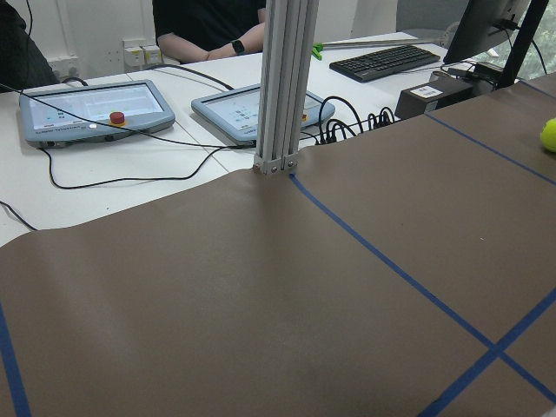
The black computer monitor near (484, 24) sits 103.8 cm from the camera.
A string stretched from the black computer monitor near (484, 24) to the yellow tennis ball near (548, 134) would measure 43.8 cm.
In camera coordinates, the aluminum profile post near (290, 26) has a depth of 49.5 cm.
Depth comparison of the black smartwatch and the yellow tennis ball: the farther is the black smartwatch.
